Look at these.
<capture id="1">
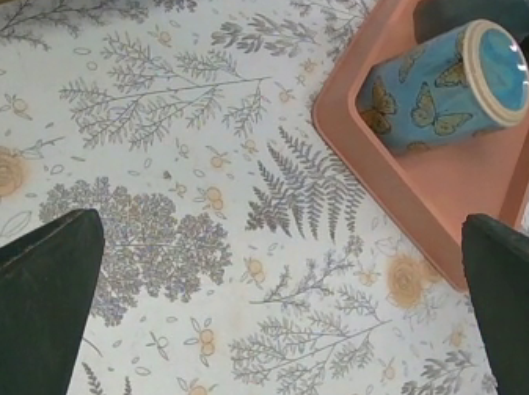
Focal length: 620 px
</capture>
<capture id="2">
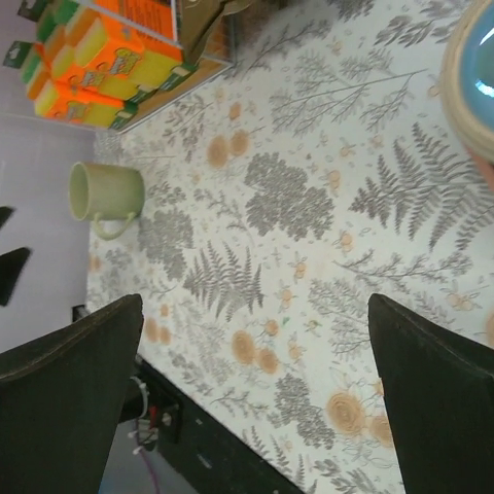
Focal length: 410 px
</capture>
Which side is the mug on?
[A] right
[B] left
[B]
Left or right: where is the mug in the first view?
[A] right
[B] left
[A]
